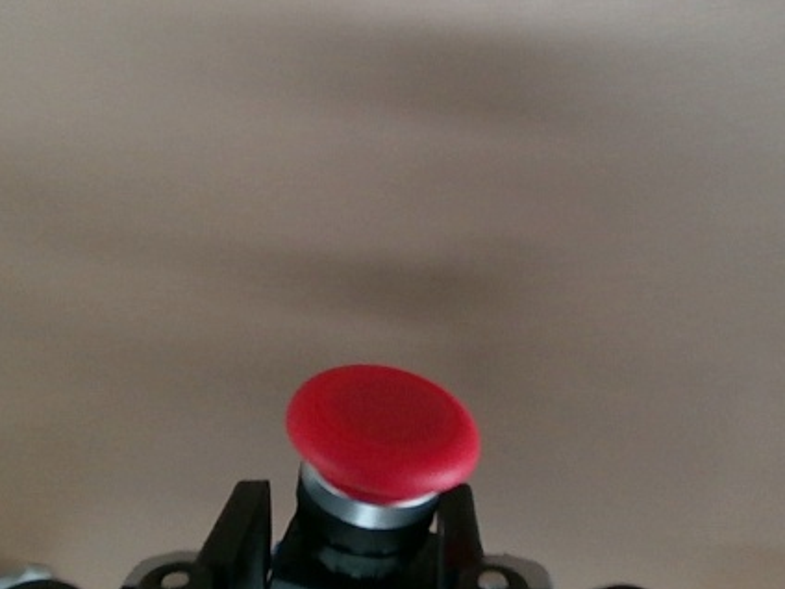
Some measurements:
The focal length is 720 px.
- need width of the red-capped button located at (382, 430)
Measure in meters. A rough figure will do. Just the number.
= 0.04
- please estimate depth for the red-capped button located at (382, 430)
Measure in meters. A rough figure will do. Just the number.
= 0.14
